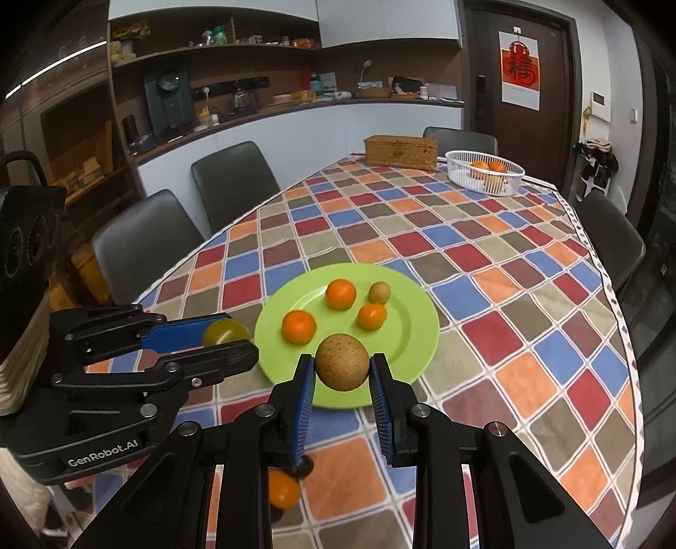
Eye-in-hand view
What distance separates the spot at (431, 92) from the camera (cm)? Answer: 146.6 cm
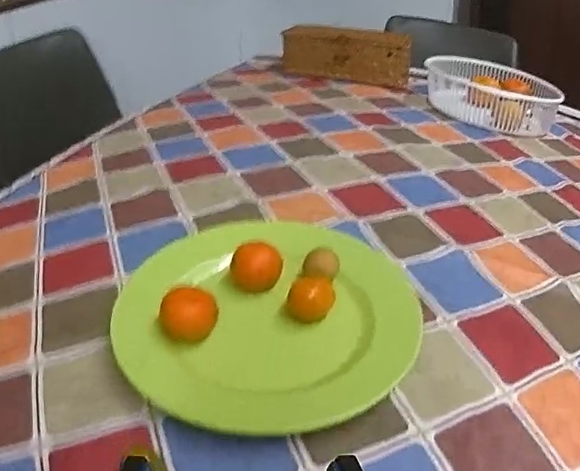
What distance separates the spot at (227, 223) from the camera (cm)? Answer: 47.6 cm
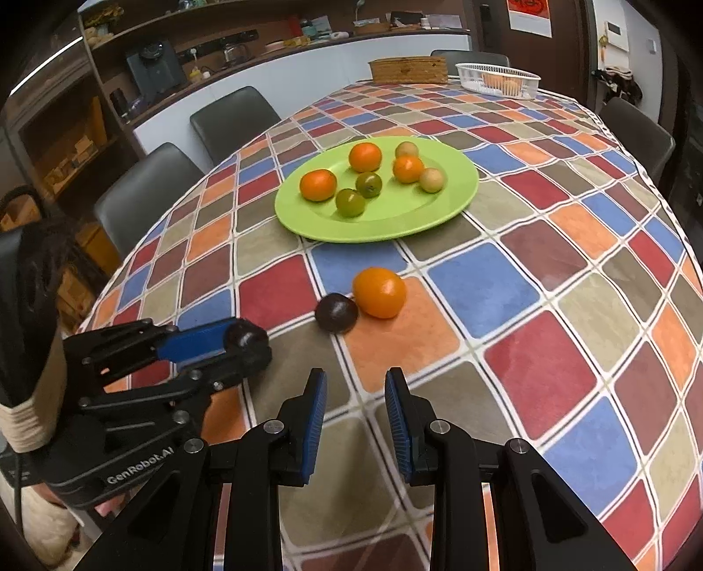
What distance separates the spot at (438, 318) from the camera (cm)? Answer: 17.8 cm
